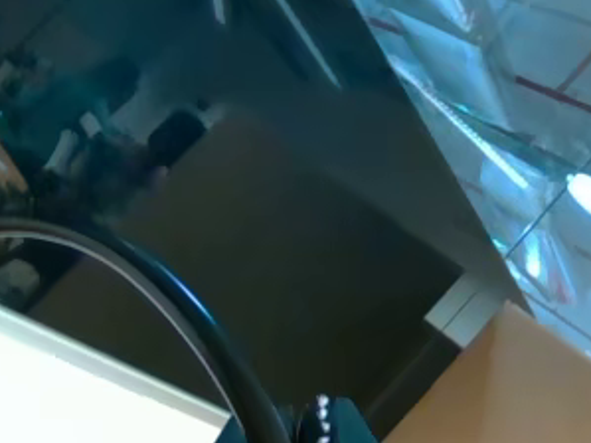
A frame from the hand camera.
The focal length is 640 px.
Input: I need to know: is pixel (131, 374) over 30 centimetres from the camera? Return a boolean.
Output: True
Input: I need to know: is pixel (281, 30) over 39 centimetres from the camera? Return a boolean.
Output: True
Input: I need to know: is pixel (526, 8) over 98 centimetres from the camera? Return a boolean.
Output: True
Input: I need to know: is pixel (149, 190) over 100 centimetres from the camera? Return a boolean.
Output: False
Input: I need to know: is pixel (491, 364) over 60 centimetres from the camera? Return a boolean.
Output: True
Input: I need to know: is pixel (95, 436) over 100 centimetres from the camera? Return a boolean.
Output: False
